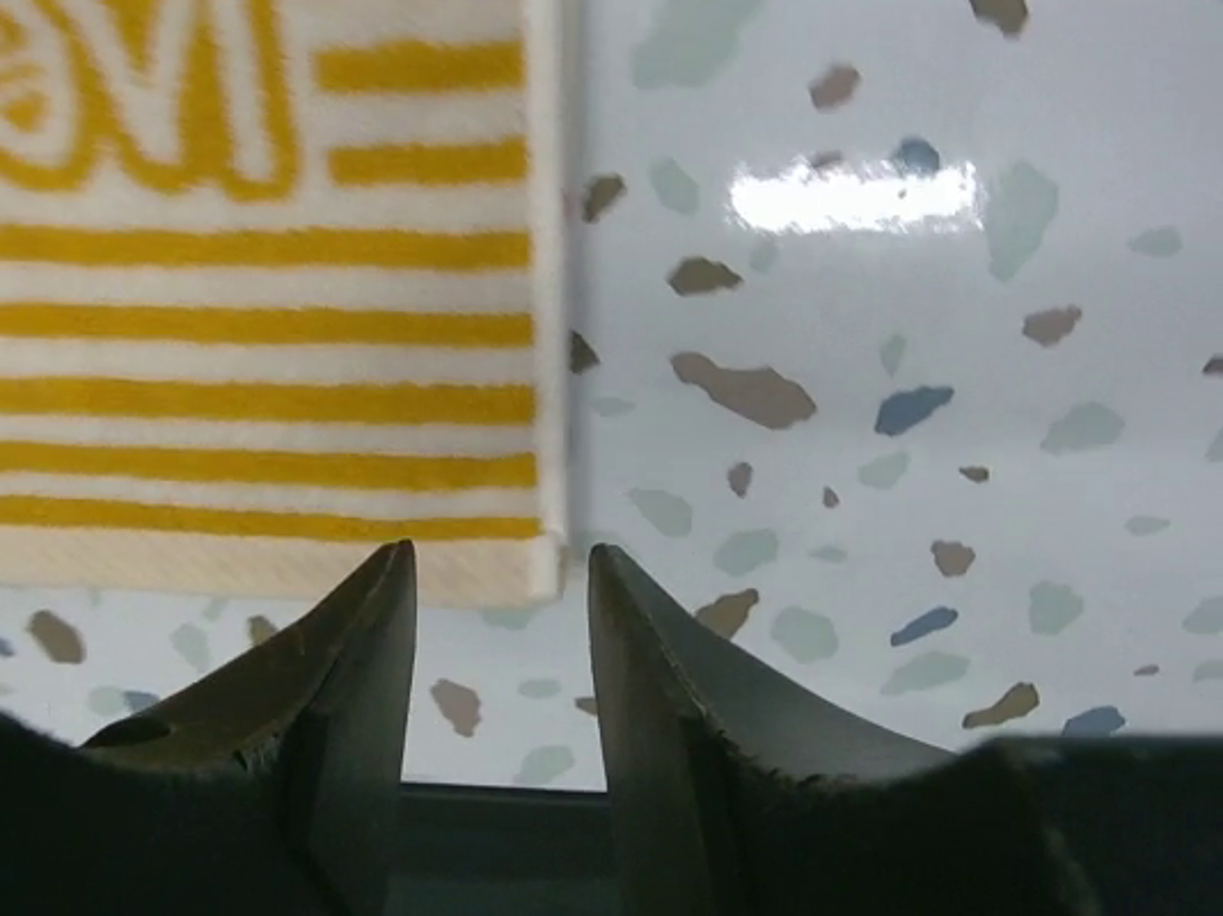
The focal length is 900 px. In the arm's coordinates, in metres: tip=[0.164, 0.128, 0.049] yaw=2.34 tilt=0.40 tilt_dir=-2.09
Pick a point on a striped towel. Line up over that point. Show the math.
Striped towel: pixel (161, 193)
Spot straight below the gripper: (528, 438)
Gap right in the image ≈ -0.069 m
Gap up in the image ≈ 0.051 m
Image right, in the arm's axes = (cos(yaw), sin(yaw)) = (cos(2.34), sin(2.34)) = (-0.696, 0.718)
Image up, in the arm's axes = (-sin(yaw), cos(yaw)) = (-0.718, -0.696)
Move = gap right · image right + gap up · image up = -0.069 · (-0.696, 0.718) + 0.051 · (-0.718, -0.696) = (0.011, -0.085) m
Goal = tip + move = (0.164, 0.128) + (0.011, -0.085) = (0.175, 0.043) m
Distance to move = √(0.011² + (-0.085)²) = 0.086 m
Lined up already (within 0.02 m)? 0.086 ≥ 0.02, so no
